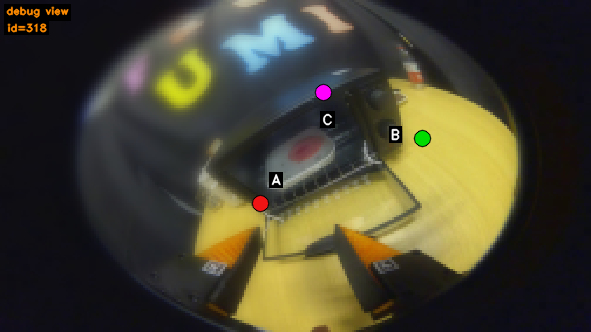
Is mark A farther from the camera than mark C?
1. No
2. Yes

2

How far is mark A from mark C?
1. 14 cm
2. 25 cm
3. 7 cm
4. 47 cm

2

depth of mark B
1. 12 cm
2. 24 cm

2

